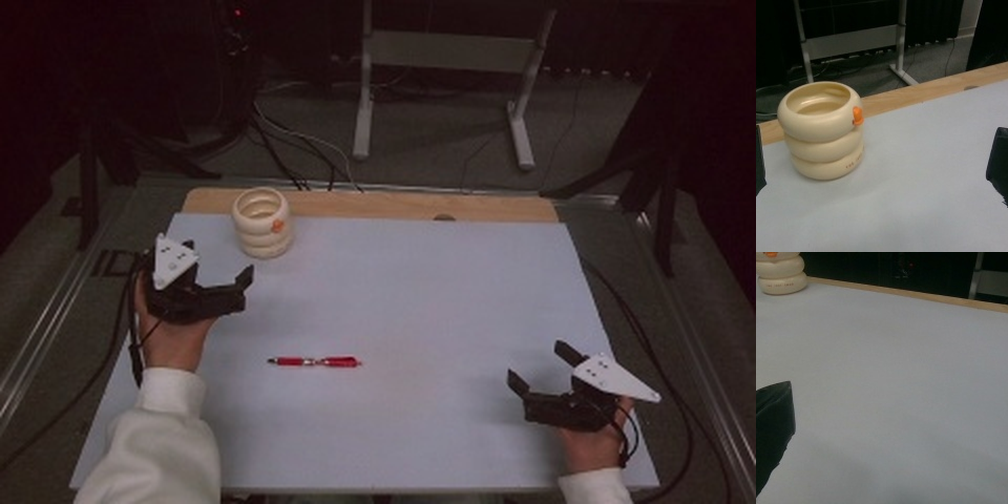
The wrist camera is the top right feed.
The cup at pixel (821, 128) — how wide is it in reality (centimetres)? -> 9.6 centimetres
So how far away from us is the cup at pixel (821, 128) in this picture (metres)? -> 0.247 metres
